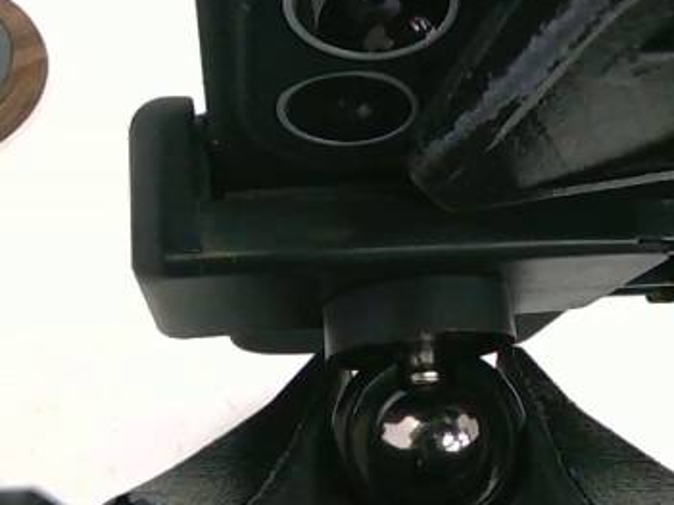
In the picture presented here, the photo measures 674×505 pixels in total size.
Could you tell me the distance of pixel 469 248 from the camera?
0.09m

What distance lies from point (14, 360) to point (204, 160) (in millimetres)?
219

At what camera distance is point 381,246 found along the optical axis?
0.09 meters

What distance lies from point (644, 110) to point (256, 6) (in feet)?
0.12

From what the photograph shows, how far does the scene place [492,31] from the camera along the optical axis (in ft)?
0.23

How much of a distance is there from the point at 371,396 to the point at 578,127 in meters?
0.04

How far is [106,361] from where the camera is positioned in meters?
0.28

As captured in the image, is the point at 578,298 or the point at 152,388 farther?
the point at 152,388

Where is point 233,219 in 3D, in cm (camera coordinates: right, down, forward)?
(-1.2, -0.4, 9.2)

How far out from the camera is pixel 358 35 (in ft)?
0.24

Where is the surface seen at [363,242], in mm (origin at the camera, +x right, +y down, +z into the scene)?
(3, -1, 91)

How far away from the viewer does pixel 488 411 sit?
0.10 meters

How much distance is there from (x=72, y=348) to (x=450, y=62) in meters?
0.24

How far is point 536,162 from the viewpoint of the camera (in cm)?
8.0

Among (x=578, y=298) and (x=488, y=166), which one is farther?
(x=578, y=298)

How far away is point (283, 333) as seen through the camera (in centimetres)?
11.3

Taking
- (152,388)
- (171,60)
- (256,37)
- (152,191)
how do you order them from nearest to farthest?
1. (256,37)
2. (152,191)
3. (152,388)
4. (171,60)

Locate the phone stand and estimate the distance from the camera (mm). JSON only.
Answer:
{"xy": [450, 264], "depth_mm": 94}

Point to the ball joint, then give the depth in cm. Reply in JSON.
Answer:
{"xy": [421, 446], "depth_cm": 9.5}
